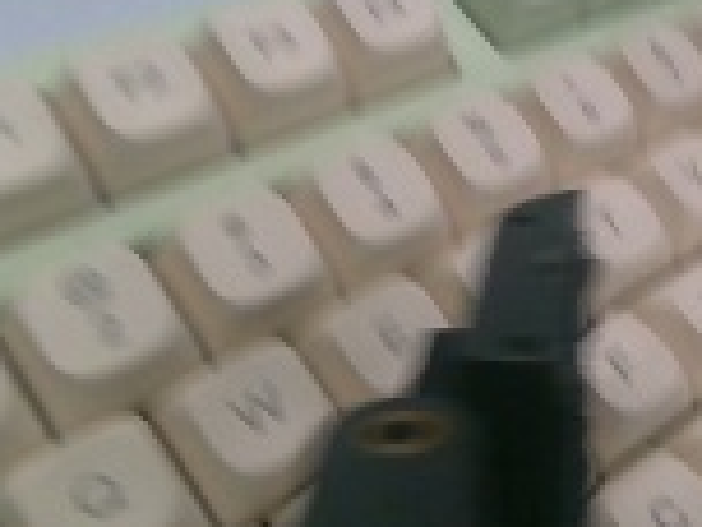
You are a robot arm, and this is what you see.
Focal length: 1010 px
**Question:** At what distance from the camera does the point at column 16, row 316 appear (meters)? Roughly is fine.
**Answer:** 0.12 m

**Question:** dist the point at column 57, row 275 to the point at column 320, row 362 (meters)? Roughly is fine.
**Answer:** 0.03 m

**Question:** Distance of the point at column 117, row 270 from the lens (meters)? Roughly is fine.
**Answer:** 0.13 m

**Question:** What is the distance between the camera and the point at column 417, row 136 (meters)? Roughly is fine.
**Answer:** 0.14 m

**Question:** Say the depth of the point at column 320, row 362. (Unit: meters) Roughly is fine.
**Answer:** 0.13 m

